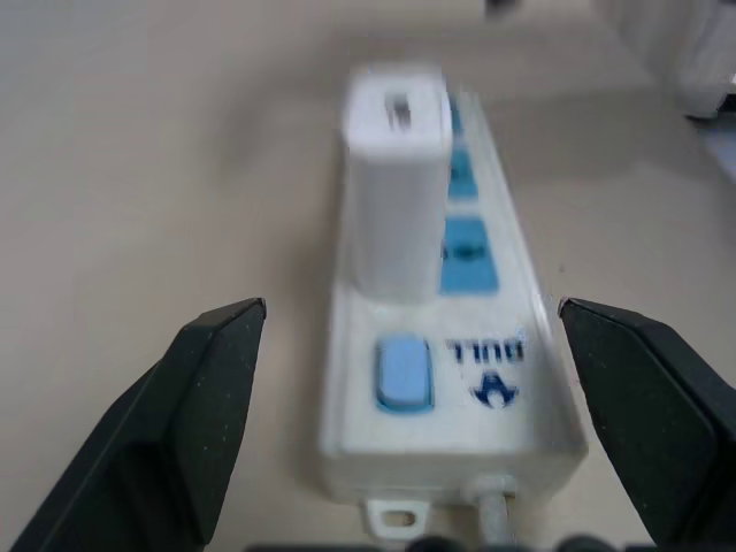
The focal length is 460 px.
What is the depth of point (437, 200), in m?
0.103
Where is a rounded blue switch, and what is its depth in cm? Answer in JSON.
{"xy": [403, 373], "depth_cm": 11.0}
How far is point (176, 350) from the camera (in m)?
0.073
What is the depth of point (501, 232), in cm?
14.6
